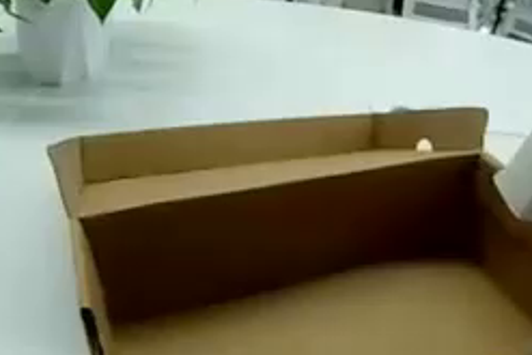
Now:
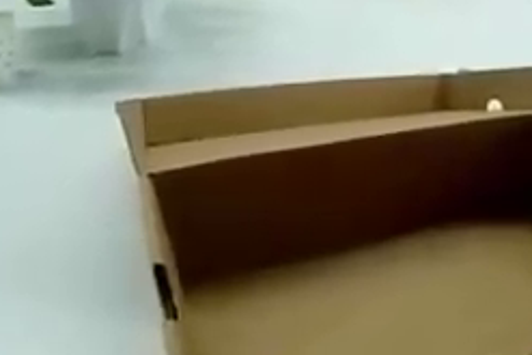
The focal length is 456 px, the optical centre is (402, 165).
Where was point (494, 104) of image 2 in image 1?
[424, 144]
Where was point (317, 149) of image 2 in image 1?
[241, 194]
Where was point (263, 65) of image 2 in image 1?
[201, 101]
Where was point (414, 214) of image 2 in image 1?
[341, 255]
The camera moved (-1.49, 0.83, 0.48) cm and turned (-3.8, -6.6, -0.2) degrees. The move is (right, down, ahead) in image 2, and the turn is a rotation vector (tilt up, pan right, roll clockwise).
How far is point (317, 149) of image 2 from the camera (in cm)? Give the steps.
In image 1: (241, 194)
Lens distortion: too large to triangulate
Depth ≈ 24.8 cm
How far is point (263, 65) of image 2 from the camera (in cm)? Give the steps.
In image 1: (201, 101)
Lens distortion: too large to triangulate
Depth ≈ 51.9 cm
